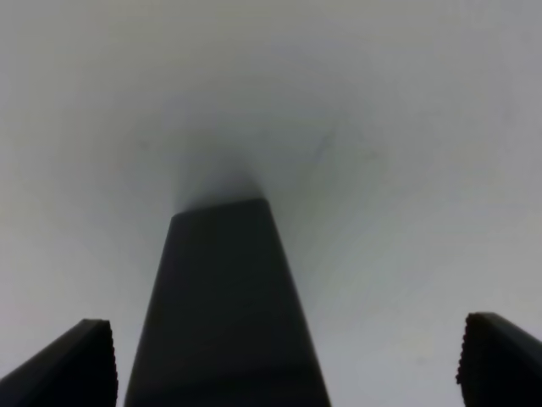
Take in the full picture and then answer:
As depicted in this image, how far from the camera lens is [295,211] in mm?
167

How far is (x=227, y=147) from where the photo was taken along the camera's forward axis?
0.512ft

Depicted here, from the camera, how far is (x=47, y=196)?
0.502 ft

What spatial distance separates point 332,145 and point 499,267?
81mm

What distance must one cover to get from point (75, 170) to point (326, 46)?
8.2 cm

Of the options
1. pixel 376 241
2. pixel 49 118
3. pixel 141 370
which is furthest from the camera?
pixel 376 241

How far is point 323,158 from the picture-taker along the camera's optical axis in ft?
0.53

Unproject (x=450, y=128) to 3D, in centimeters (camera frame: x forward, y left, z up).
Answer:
(16.6, -5.6, 2.5)

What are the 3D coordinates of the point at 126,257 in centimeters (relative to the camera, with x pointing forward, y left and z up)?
(16.4, 4.7, -1.6)

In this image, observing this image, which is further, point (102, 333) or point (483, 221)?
point (483, 221)

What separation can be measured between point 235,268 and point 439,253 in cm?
8.8

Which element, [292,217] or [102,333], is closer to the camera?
[102,333]

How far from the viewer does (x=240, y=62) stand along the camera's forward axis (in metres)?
0.15

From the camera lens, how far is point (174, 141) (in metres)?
0.15

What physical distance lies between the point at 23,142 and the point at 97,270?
45mm

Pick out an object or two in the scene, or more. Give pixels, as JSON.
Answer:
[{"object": "bottle", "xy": [224, 314]}]

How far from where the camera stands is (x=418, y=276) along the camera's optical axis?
0.606 feet

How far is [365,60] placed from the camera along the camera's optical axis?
0.504 ft
